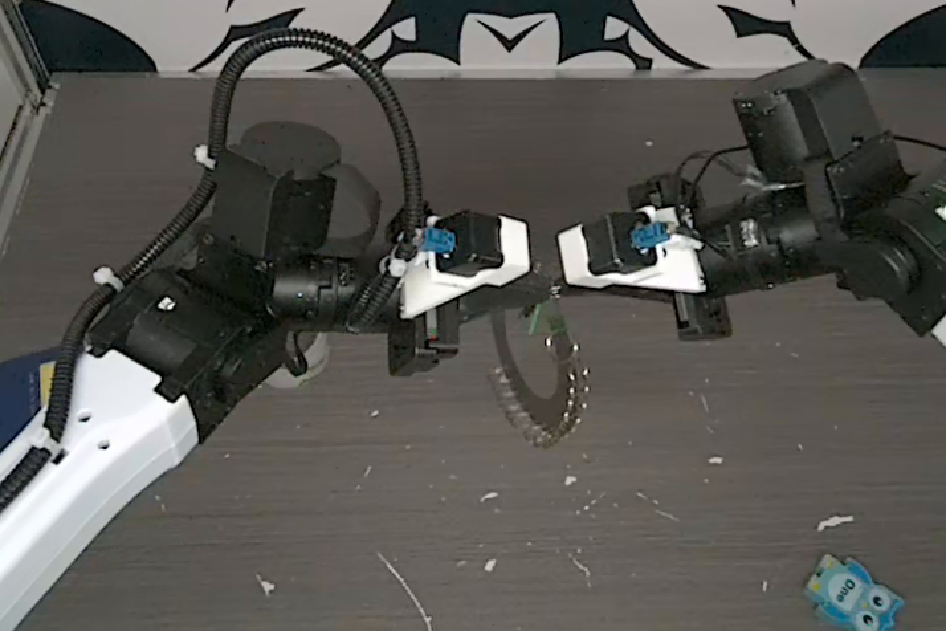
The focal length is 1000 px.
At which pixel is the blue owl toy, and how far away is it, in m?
(845, 590), 0.833 m
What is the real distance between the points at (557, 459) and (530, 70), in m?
0.523
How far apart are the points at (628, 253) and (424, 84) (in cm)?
72.3
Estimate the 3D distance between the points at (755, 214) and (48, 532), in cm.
40.7
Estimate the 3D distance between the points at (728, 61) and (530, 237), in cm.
76.8
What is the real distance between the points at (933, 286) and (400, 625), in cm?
54.7
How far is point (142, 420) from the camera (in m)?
0.489
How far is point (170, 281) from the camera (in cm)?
56.8
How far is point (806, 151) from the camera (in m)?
0.553
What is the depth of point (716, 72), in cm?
127.3
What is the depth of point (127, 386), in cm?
50.0
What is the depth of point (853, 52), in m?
1.259
